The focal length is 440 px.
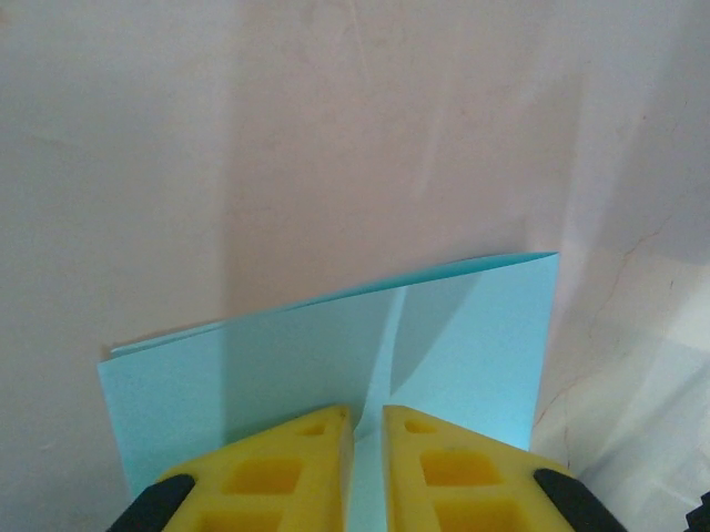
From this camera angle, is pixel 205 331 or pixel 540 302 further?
pixel 540 302

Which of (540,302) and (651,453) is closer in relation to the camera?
(540,302)

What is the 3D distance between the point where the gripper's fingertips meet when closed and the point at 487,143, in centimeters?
6.8

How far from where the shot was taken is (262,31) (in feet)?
0.217

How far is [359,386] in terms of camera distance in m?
0.092

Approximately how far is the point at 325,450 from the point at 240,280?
3.1 cm

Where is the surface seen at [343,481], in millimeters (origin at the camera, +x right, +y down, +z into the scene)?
(-2, 41, 83)

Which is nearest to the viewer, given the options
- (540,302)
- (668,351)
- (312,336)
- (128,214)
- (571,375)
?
(128,214)

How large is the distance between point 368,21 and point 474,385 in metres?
0.087

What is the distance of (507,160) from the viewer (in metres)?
0.102

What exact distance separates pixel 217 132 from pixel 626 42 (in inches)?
4.52

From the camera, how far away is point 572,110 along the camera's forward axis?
0.111 m

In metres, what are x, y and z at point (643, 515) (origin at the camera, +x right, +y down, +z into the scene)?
(0.144, 0.126, 0.216)

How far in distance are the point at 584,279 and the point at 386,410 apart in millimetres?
83

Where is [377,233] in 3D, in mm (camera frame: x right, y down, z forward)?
(4, -6, 87)

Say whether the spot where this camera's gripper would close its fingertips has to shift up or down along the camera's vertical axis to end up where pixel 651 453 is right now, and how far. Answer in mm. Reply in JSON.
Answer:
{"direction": "down", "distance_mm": 53}

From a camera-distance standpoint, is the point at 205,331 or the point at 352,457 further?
the point at 352,457

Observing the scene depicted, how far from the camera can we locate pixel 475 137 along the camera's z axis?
95 millimetres

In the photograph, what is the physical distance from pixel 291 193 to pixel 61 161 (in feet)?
0.108

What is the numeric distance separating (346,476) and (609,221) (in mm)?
108

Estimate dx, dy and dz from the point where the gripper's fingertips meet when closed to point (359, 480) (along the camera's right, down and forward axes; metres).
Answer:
(-0.001, 0.014, 0.005)

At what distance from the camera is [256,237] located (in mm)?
73

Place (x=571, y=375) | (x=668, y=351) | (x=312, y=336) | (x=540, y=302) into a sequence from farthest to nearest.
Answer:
(x=668, y=351)
(x=571, y=375)
(x=540, y=302)
(x=312, y=336)

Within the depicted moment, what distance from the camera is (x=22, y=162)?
54 mm

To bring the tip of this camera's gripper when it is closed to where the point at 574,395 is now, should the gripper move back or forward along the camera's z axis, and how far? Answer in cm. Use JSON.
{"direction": "forward", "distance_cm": 5.3}

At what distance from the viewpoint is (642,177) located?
5.47 inches

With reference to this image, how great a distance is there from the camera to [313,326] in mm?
83
